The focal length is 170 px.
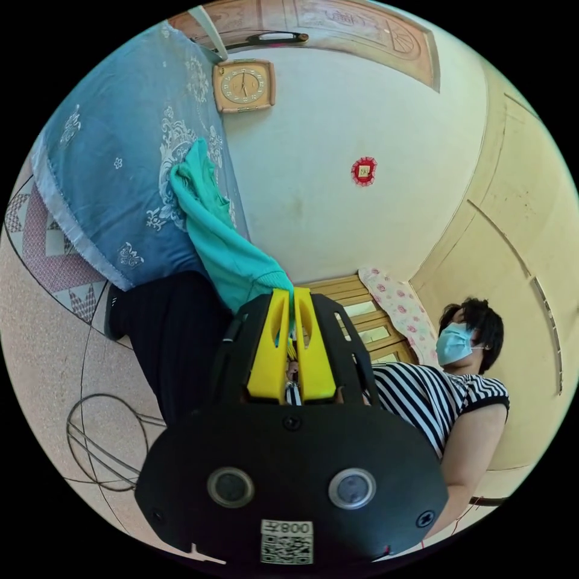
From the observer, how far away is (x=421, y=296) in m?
2.904

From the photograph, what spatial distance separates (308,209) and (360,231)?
76.9 centimetres

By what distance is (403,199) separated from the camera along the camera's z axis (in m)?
1.524

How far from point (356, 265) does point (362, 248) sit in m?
0.345

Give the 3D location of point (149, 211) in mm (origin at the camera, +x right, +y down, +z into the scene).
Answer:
(-324, -187, 277)

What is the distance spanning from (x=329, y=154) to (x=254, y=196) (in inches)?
29.61

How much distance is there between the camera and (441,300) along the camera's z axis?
2416 millimetres

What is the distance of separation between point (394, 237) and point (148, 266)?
2583 mm

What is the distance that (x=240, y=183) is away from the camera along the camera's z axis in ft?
3.925

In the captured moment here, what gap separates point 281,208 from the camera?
149.3cm

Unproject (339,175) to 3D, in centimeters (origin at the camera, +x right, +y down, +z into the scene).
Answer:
(43.9, -107.2, 127.5)

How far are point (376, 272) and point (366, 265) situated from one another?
22.6 cm

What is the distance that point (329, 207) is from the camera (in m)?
1.554

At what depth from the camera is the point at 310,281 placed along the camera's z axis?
253.9cm

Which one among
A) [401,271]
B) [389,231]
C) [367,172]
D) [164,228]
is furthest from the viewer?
[401,271]

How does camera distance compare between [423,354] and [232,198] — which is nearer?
[232,198]

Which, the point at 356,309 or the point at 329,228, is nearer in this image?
the point at 329,228

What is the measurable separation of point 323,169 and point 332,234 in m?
0.780

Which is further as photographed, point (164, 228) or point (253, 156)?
point (253, 156)

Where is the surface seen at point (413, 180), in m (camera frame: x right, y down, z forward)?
(1.338, -1.243, 1.303)

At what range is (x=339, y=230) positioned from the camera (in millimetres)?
1819

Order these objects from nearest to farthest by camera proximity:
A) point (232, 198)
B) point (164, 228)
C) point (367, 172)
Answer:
point (164, 228), point (232, 198), point (367, 172)

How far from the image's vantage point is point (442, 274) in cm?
232.9
